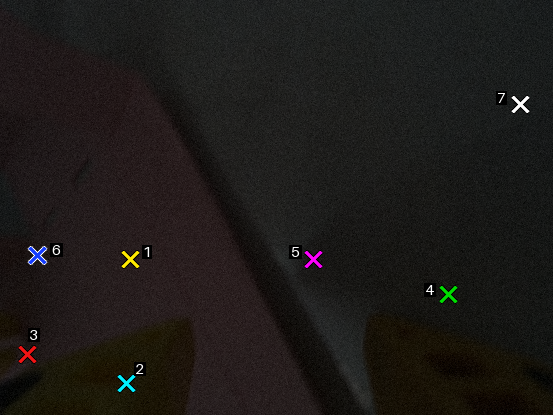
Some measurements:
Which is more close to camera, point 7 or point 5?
Should be point 7.
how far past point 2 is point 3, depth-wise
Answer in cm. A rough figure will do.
Roughly 17 centimeters farther from the camera.
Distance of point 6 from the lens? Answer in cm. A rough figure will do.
The camera is 20 centimeters from point 6.
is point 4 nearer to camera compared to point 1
Yes
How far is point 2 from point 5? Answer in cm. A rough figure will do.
Best guess: 6 centimeters.
